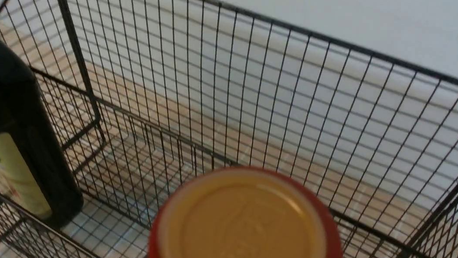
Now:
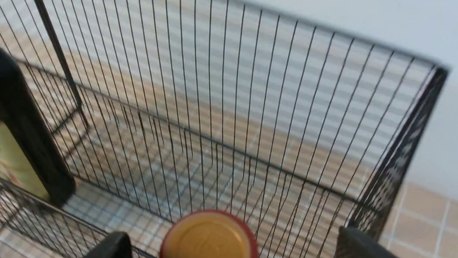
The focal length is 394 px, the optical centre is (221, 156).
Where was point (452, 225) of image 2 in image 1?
out of view
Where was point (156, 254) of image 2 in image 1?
out of view
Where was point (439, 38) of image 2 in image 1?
out of view
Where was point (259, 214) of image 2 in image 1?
hidden
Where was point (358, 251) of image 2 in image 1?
on the gripper
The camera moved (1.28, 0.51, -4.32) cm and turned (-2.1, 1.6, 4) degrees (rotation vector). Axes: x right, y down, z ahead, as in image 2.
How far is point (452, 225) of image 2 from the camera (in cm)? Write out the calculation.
Match in image 1: out of view, so can't triangulate
Estimated depth: about 46.6 cm
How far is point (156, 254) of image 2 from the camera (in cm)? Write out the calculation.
Match in image 1: out of view, so can't triangulate
Estimated depth: about 45.5 cm
